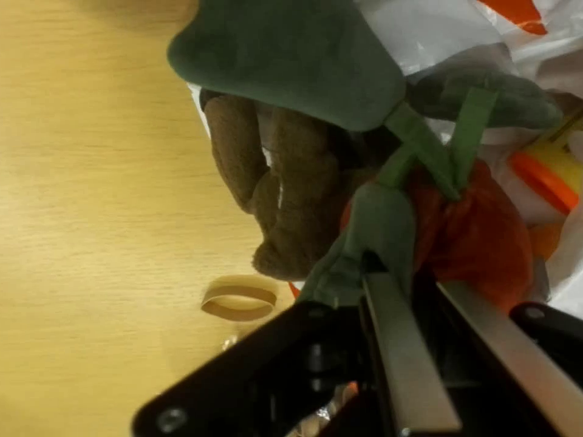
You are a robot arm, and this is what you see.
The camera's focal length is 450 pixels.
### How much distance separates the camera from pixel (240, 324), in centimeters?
Its depth is about 35.5 cm.

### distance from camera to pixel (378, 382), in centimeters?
The camera is 8.7 cm from pixel (378, 382).

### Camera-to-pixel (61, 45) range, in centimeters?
The depth is 27.1 cm.

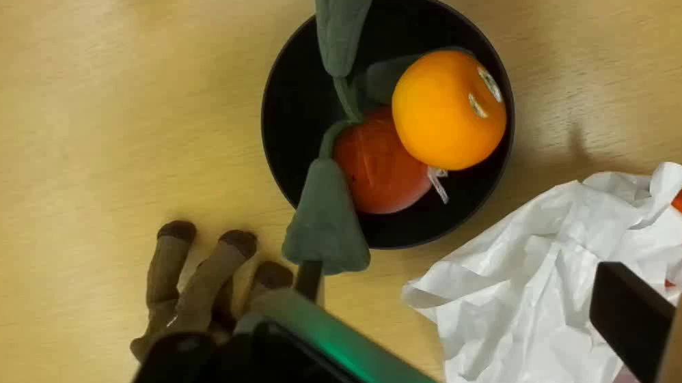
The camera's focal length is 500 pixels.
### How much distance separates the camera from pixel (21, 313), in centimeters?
Its depth is about 53.7 cm.

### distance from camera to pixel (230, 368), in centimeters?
The camera is 10.7 cm from pixel (230, 368).

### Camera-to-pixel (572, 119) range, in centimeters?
The depth is 36.7 cm.

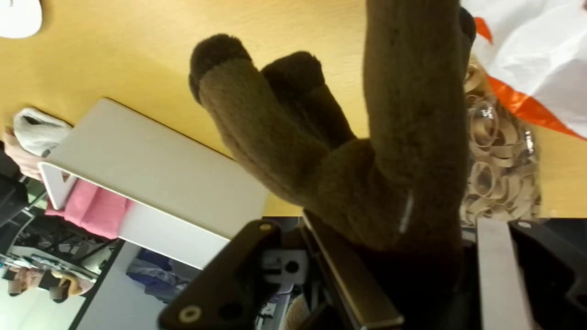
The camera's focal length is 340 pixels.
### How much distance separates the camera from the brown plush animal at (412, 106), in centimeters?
Its depth is about 8.6 cm.

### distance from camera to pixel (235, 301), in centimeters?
The camera is 8.6 cm from pixel (235, 301).

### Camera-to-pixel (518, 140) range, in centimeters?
The depth is 39.6 cm.

